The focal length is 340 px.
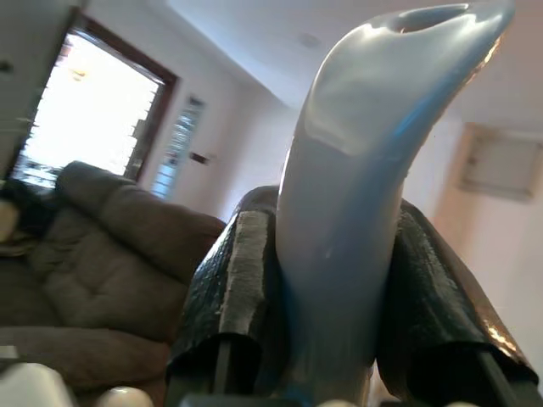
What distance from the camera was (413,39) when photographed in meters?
0.061

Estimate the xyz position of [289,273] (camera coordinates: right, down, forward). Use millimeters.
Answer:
(3, 14, 62)

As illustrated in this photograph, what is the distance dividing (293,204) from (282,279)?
0.046ft

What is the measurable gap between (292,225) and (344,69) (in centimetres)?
3.0

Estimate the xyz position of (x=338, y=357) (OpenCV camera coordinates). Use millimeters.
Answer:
(12, 30, 64)

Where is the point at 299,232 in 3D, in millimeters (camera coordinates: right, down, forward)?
(5, 6, 61)

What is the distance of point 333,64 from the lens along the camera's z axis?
64 mm

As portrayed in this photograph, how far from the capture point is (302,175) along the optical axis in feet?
0.198

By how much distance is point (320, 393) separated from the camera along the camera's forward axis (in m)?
0.063

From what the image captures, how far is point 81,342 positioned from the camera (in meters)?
0.810

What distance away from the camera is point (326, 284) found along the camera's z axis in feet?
0.199

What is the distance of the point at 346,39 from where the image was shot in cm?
7.4

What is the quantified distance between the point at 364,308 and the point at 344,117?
0.035 metres

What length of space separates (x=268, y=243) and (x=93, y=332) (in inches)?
38.28

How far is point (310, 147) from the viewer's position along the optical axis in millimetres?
60

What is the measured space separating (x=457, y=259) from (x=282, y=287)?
0.030 m

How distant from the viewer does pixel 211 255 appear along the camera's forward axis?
0.221 feet
